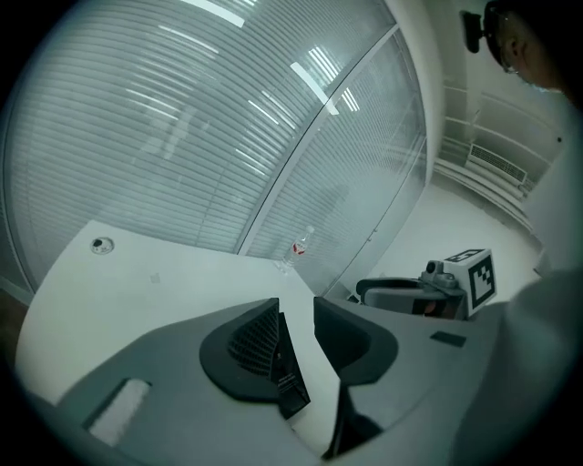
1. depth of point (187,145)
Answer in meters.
0.286 meters
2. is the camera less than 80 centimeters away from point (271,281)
Yes
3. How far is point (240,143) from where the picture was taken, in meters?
0.364 meters
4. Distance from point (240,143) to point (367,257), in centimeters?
165.2 centimeters
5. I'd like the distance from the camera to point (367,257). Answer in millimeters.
1506 millimeters
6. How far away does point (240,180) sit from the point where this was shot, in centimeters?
42.9 centimeters
